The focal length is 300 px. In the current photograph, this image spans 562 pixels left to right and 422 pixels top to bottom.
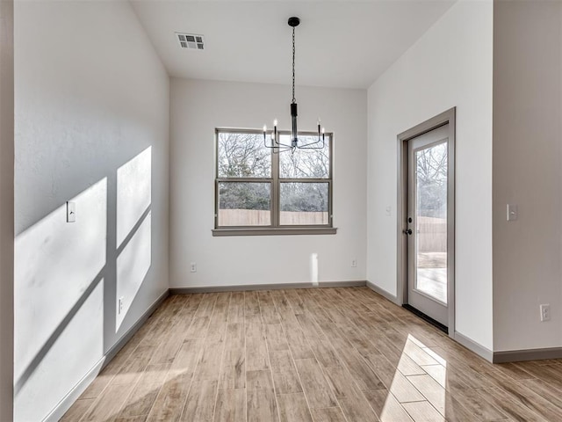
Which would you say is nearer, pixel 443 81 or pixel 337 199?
pixel 443 81

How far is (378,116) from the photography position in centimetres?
423

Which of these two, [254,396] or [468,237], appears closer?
[254,396]

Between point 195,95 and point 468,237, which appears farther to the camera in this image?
point 195,95

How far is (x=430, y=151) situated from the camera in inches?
127

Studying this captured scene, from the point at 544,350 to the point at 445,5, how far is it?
3047mm

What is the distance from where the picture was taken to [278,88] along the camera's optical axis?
4371 millimetres

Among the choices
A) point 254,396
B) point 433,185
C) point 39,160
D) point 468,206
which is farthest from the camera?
point 433,185

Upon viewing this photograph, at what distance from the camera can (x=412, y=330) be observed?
293 cm

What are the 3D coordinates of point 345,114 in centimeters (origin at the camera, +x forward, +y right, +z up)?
(455, 99, 148)

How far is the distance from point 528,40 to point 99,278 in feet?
12.2

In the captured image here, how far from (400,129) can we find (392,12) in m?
1.28

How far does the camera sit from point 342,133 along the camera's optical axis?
4547mm

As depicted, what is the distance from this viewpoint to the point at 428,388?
197 centimetres

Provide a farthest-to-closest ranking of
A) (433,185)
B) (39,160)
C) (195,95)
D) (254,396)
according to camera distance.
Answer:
(195,95) → (433,185) → (254,396) → (39,160)

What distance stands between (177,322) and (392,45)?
3879 millimetres

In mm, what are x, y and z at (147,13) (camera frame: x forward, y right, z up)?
(2809, -1260, 1867)

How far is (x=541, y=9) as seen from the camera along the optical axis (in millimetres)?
2324

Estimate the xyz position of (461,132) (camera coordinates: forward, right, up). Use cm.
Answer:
(263, 160, 70)

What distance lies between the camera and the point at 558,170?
2346 millimetres

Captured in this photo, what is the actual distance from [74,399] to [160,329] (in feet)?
3.77

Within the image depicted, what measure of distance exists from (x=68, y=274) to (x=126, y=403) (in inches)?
34.1

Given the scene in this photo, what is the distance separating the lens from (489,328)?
7.59 feet
